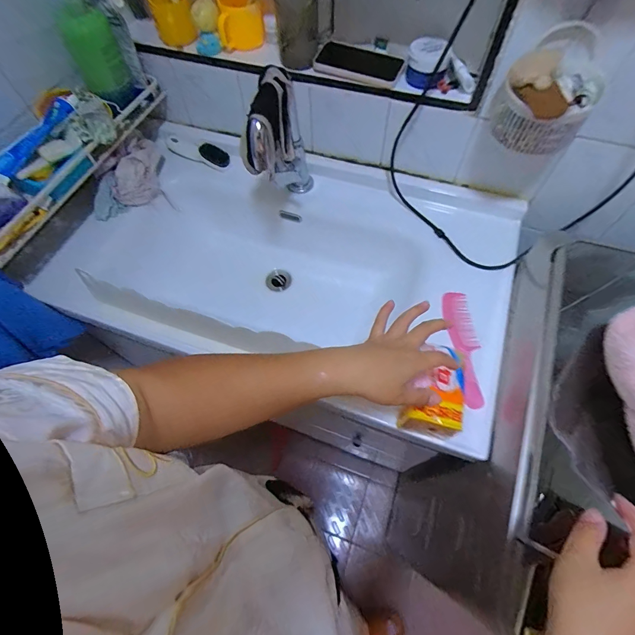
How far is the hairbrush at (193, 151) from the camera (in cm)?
79.2
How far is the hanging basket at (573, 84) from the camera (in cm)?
48.2
